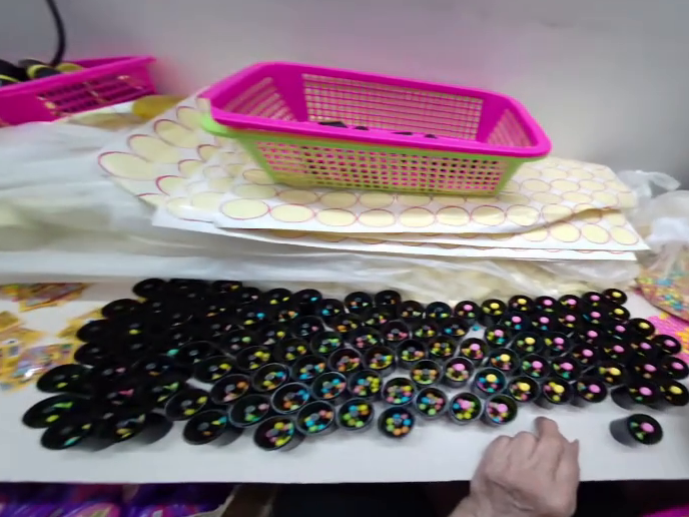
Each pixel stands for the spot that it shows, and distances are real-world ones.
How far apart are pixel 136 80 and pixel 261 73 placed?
7.66 inches

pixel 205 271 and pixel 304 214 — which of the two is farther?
pixel 205 271

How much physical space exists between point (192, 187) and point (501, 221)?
1.097ft

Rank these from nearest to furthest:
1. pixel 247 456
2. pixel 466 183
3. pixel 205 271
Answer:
1. pixel 247 456
2. pixel 466 183
3. pixel 205 271

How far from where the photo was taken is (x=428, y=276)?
1.233 ft

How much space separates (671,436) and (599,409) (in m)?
0.076

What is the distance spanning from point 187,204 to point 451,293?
0.297m

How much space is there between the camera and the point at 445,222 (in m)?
0.360

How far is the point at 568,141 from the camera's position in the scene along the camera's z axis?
0.541 meters

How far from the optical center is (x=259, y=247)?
386mm

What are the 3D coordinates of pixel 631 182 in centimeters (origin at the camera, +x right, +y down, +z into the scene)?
(45.2, -17.0, 40.2)

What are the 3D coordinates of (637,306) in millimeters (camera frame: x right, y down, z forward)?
(386, 86, 328)

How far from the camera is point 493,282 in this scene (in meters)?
0.367

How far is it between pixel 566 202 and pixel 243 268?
0.396m

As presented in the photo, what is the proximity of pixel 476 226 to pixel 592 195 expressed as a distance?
0.608ft

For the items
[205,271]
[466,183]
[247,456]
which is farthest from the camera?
[205,271]

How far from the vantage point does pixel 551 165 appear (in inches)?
16.73

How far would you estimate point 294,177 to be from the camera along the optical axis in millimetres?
405

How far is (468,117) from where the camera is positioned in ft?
1.539

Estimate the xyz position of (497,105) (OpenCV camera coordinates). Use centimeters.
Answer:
(21.6, -30.0, 42.7)

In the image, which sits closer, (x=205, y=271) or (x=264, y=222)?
(x=264, y=222)

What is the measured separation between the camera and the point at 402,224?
36.7cm
